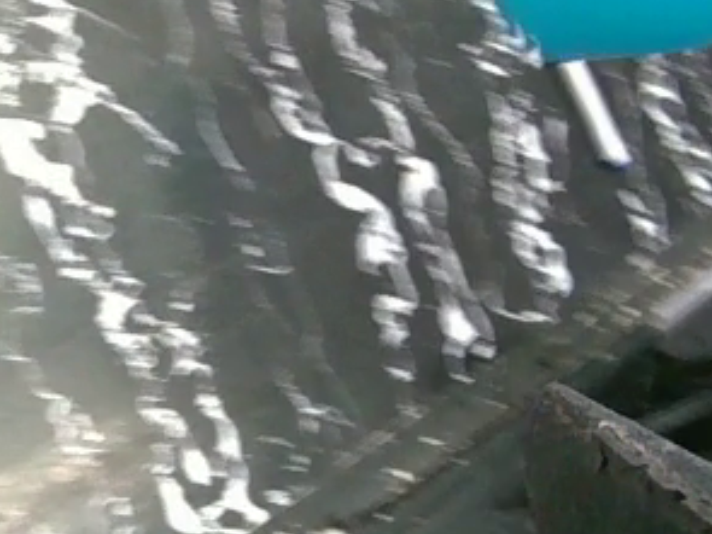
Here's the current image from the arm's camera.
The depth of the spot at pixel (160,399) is forty-two centimetres.
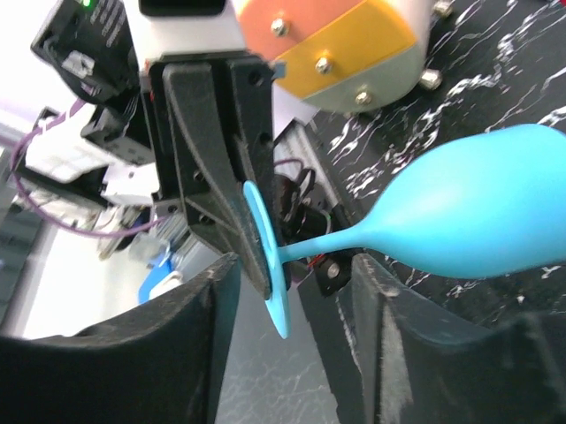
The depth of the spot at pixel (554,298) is thirty-one centimetres.
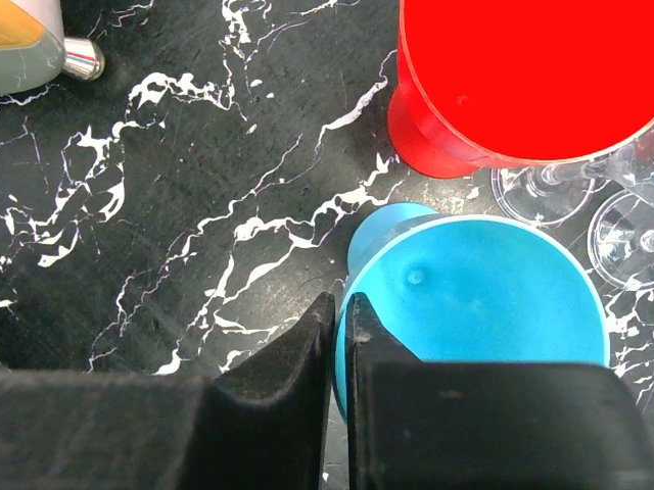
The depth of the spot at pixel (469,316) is eighteen centimetres.
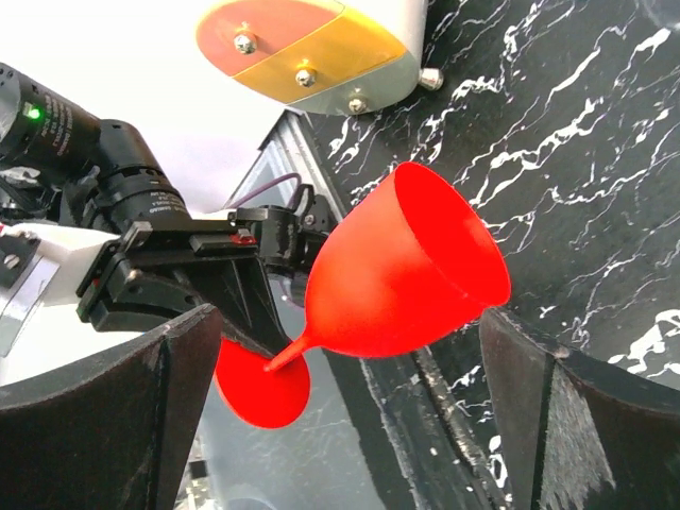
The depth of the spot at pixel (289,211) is fifty-seven centimetres.
